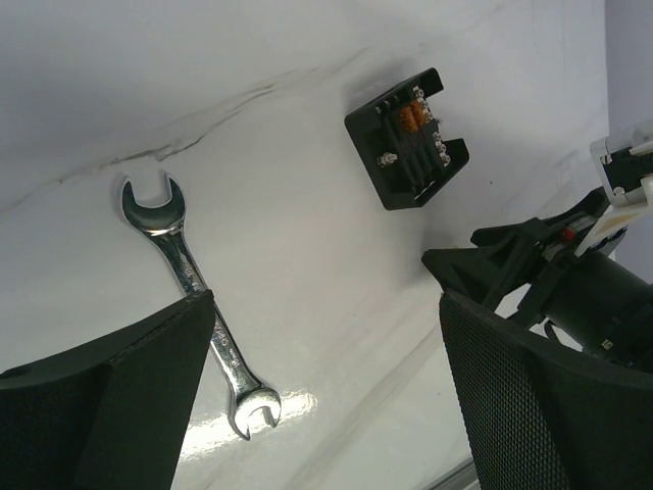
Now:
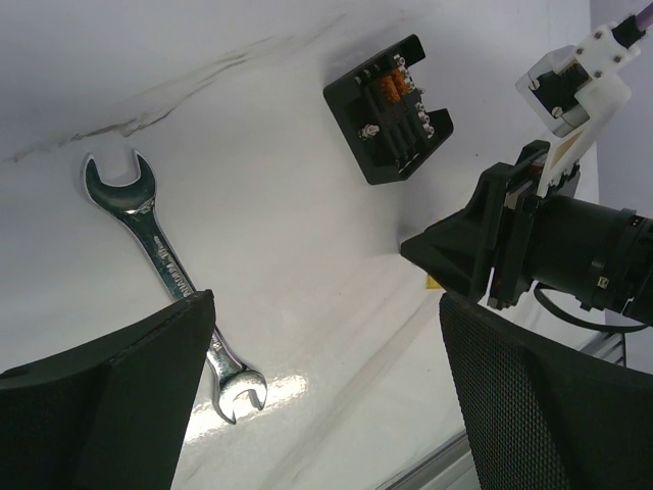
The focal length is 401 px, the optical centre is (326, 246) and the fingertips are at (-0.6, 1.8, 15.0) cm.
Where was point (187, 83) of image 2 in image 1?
[218, 111]
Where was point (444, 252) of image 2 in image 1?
[461, 276]
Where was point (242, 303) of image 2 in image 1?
[260, 322]
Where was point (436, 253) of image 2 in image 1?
[453, 274]
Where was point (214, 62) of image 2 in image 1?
[244, 92]
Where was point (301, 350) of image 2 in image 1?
[315, 369]
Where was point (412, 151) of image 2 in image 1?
[428, 178]
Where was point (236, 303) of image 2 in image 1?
[255, 322]
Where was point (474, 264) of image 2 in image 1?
[487, 295]
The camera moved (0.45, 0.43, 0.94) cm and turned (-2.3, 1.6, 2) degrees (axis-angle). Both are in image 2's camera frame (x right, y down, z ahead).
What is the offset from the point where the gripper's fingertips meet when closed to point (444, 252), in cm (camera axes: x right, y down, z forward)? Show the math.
Match in image 1: (461, 276)
Lens distortion: small
Without the rotation = (461, 276) rotated by (2.3, -1.6, -2) degrees = (449, 255)
Parallax in x = 449 - 444 = 5 px, too small to triangulate
Depth ≈ 29.2 cm
Right of the camera = (x - centre x) × depth / focal length = (444 - 326) × 29.2 / 401 = 8.6 cm
Down from the camera = (y - centre y) × depth / focal length = (252 - 246) × 29.2 / 401 = 0.4 cm
Offset = (right, down, depth) - fingertips = (8.6, 0.4, 29.2) - (-0.6, 1.8, 15.0) = (9.2, -1.4, 14.2) cm
Between the fingers? no
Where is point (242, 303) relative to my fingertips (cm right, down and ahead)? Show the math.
Match in image 1: (260, 322)
Lens distortion: small
Without the rotation = (260, 322) rotated by (2.3, -1.6, -2) degrees = (251, 308)
Parallax in x = 251 - 242 = 9 px, too small to triangulate
Depth ≈ 24.8 cm
Right of the camera = (x - centre x) × depth / focal length = (242 - 326) × 24.8 / 401 = -5.2 cm
Down from the camera = (y - centre y) × depth / focal length = (303 - 246) × 24.8 / 401 = 3.5 cm
Offset = (right, down, depth) - fingertips = (-5.2, 3.5, 24.8) - (-0.6, 1.8, 15.0) = (-4.6, 1.7, 9.8) cm
Between the fingers? no
